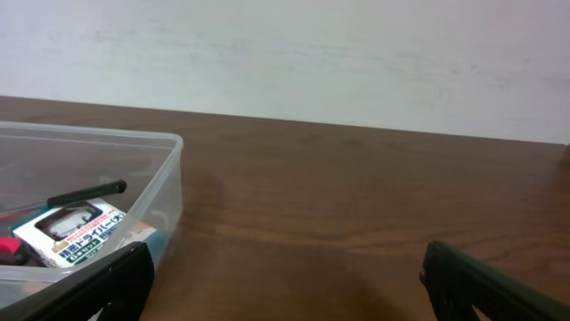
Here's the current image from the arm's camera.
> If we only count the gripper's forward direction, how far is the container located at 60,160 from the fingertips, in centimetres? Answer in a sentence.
The forward offset of the container located at 60,160 from the gripper's fingertips along the approach axis is 22.9 centimetres.
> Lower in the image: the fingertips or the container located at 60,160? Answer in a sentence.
The fingertips are lower in the image.
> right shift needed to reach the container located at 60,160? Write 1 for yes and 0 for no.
0
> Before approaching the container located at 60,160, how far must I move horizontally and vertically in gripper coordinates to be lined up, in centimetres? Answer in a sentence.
Aligning the claw with the container located at 60,160 in gripper coordinates takes 26.0 centimetres left and 6.8 centimetres down.
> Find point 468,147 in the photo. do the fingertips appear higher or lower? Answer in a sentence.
The fingertips are lower in the photo.
